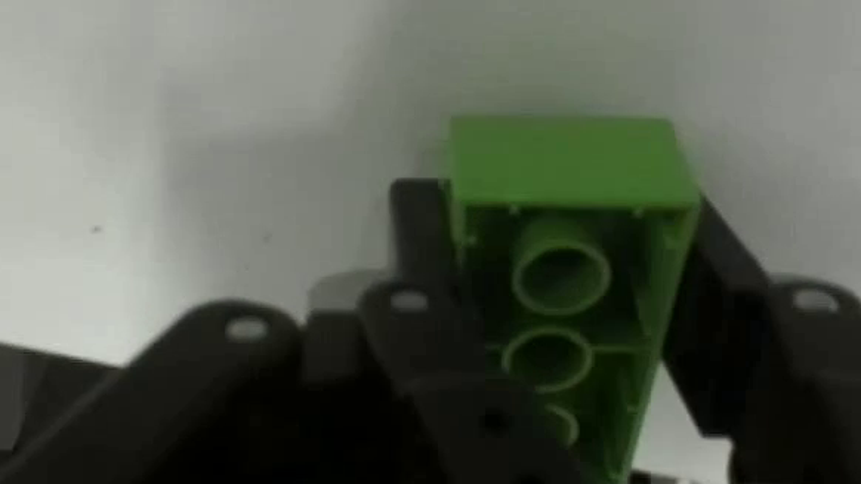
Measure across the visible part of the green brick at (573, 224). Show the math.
Real span ≈ 4.8 cm
Endpoints: (571, 416), (575, 118)
Apparent span = √((575 − 571)² + (416 − 118)²) = 298 px
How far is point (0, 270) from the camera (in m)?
0.20
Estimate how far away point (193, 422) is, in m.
0.10
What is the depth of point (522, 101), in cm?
16.4
